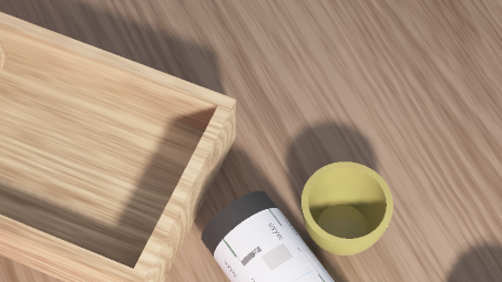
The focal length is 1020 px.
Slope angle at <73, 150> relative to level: 0 degrees
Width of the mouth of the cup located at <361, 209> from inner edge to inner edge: 5.1 cm
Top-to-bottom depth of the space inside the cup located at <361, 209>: 3.8 cm
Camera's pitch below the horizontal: 61 degrees
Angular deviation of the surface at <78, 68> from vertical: 0 degrees
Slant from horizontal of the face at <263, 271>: 27 degrees
